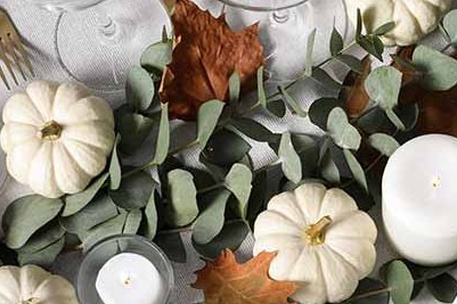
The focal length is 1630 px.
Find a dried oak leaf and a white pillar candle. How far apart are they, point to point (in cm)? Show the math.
Dried oak leaf: pixel (242, 289), depth ≈ 110.5 cm
White pillar candle: pixel (434, 198), depth ≈ 106.2 cm
Difference in the image plane ≈ 14.1 cm
Depth difference = 110.5 − 106.2 = 4.3 cm
Total distance = √(difference in the image plane² + depth difference²) = √(14.1² + 4.3²) = 14.7 cm
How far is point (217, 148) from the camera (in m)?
1.159
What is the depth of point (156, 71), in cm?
117.3
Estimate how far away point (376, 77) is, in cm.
112.8
